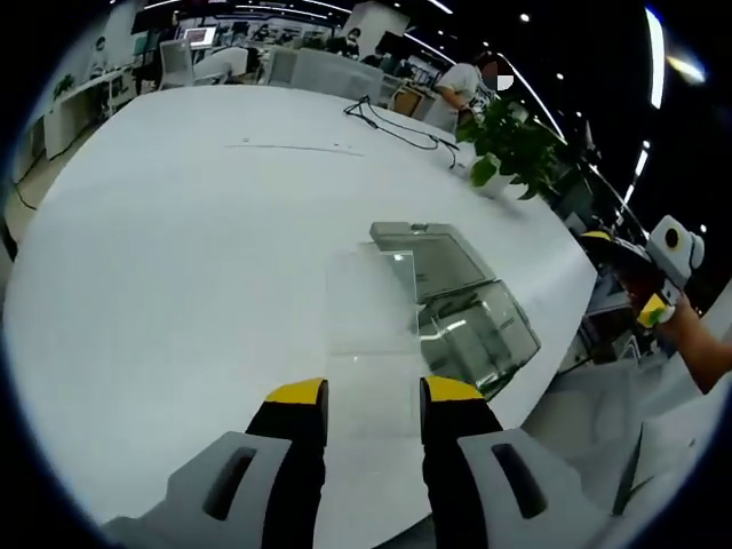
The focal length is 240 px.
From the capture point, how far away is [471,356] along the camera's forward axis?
10.27 inches

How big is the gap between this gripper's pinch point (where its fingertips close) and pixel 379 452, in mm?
102

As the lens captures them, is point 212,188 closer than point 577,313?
Yes

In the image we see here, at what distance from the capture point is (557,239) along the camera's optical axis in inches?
34.68

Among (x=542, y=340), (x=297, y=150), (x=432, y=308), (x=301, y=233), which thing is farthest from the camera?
(x=297, y=150)

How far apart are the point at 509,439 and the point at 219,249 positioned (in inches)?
10.64

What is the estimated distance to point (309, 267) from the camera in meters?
0.25

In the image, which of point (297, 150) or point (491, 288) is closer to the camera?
point (491, 288)

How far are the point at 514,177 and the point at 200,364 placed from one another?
0.85m

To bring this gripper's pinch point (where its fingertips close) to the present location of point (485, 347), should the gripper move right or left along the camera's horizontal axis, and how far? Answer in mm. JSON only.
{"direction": "right", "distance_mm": 145}

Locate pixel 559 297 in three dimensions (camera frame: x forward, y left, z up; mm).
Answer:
(494, -500, -66)

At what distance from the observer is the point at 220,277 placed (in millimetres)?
199

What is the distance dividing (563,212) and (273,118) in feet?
17.84

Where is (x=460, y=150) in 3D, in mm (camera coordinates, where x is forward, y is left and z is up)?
(951, -408, 563)

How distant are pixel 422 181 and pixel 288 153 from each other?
300 mm

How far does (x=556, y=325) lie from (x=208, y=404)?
59.4 centimetres

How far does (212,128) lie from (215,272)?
381 mm

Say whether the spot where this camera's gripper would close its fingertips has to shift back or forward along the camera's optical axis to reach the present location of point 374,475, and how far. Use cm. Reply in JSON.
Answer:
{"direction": "forward", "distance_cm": 3.0}

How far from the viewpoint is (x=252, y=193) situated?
0.28m

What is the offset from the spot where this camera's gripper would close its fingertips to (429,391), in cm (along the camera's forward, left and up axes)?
(-2.7, -2.0, 1.0)

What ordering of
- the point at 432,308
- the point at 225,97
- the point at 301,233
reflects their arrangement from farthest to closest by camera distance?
the point at 225,97 > the point at 301,233 > the point at 432,308

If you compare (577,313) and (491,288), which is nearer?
(491,288)

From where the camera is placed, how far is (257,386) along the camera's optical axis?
16.0cm

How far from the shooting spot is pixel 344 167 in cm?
41.7

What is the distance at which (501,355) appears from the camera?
0.28 metres

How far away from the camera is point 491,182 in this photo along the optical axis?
24.40 inches

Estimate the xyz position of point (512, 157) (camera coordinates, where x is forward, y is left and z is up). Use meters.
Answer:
(0.536, -0.398, 0.326)
